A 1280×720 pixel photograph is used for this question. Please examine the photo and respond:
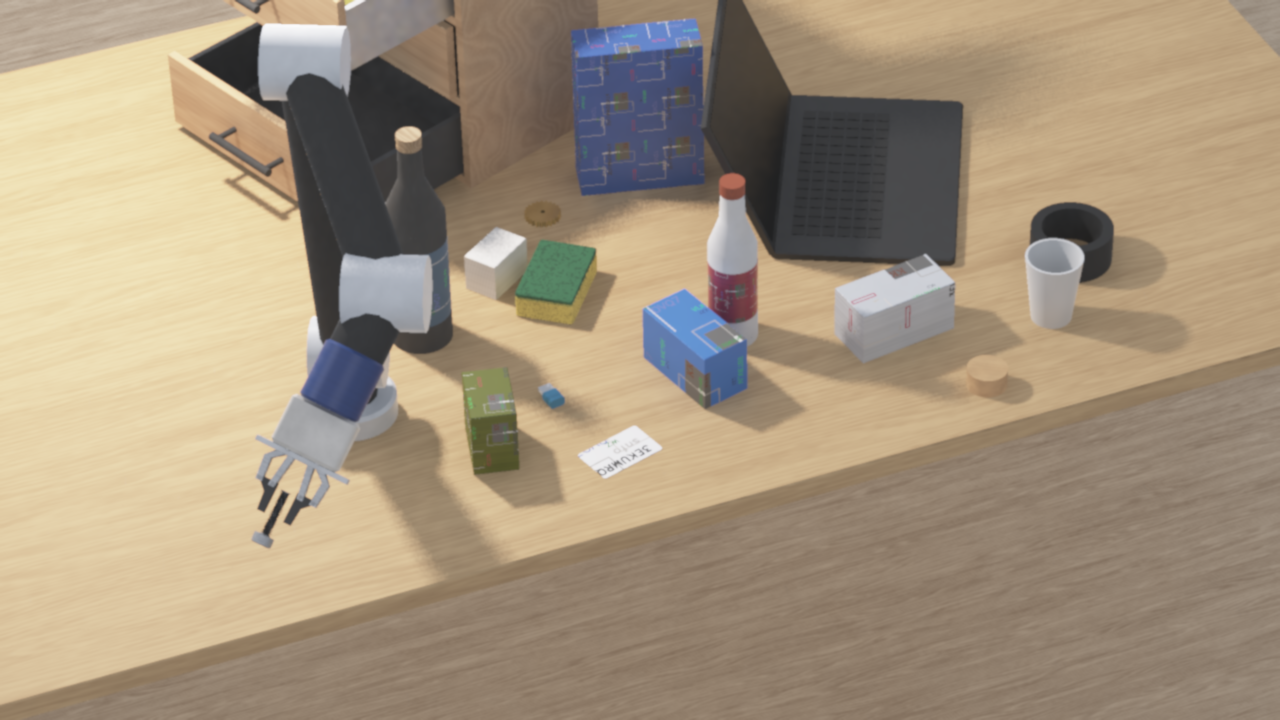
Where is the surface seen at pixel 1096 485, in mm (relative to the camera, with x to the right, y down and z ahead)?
(662, 182, 5832)

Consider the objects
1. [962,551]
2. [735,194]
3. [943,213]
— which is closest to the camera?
[735,194]

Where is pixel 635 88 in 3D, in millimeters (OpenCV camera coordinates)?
(-6, -338, 5007)

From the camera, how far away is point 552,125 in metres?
5.18

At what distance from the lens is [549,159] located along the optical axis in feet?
16.94

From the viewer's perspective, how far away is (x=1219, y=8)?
539.8 centimetres

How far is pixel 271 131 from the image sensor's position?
5049mm

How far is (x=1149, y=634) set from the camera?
558.7 cm

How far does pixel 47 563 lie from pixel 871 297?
1027mm

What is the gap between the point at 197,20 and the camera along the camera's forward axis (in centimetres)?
679.6

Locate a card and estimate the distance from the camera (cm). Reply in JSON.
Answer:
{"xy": [619, 452], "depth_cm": 471.4}

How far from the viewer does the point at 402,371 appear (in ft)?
15.88

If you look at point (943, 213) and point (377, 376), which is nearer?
point (377, 376)

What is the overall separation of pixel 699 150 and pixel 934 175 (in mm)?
301

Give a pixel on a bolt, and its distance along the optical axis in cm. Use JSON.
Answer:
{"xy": [275, 514], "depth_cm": 420.4}

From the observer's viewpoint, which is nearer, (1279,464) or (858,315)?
(858,315)

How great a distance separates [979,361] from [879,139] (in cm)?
47.6

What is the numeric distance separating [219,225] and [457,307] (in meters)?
0.35

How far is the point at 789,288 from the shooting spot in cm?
494.9
